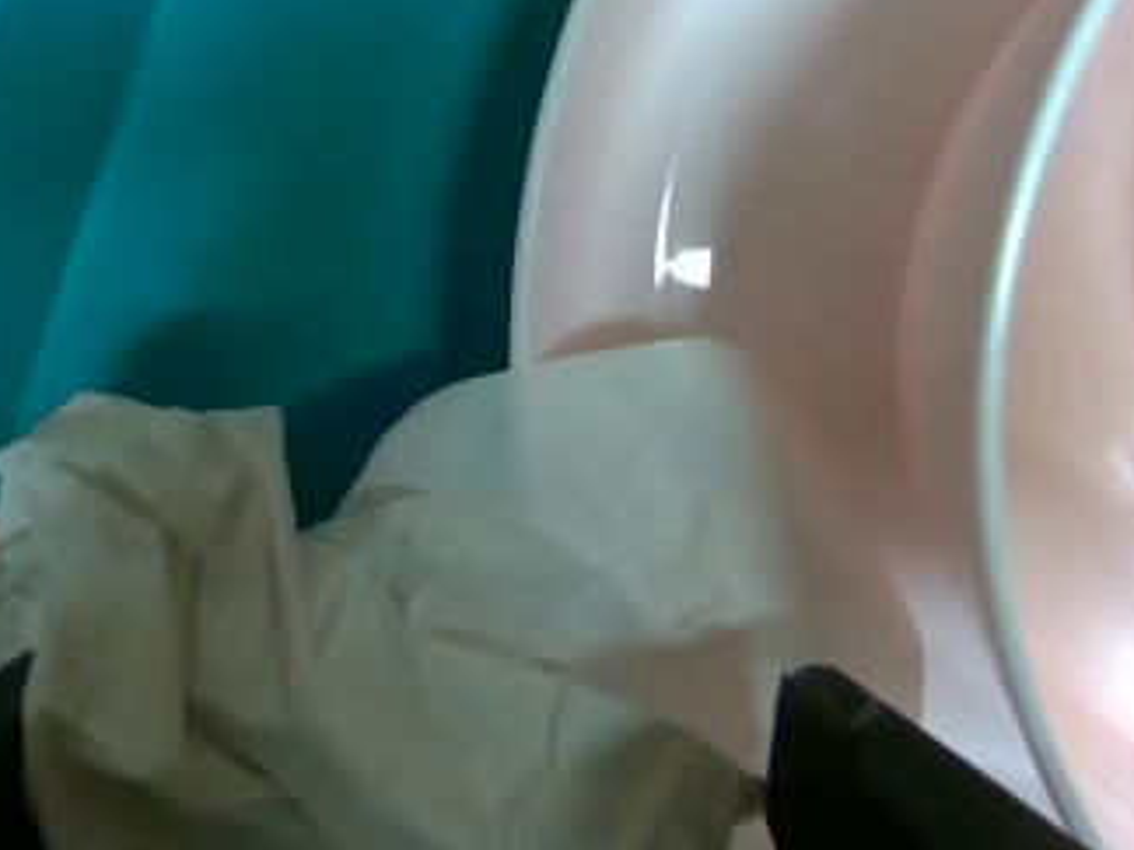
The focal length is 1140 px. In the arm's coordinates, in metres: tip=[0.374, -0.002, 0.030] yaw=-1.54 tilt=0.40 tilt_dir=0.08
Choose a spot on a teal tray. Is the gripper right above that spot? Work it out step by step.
Teal tray: at (194, 225)
Where the gripper would land: (422, 713)
Offset right in the picture ≈ -0.027 m
Offset up in the picture ≈ 0.042 m
Picture right, in the arm's axes = (cos(yaw), sin(yaw)) = (cos(-1.54), sin(-1.54)) = (0.031, -1.000)
Picture up, in the arm's axes = (-sin(yaw), cos(yaw)) = (1.000, 0.031)
Move = offset right × picture right + offset up × picture up = -0.027 × (0.031, -1.000) + 0.042 × (1.000, 0.031) = (0.041, 0.028) m
Target = tip + move = (0.374, -0.002) + (0.041, 0.028) = (0.415, 0.026) m
Length of the move = √(0.041² + 0.028²) = 0.050 m
Lined up (within 0.02 m)? 0.050 ≥ 0.02, so no
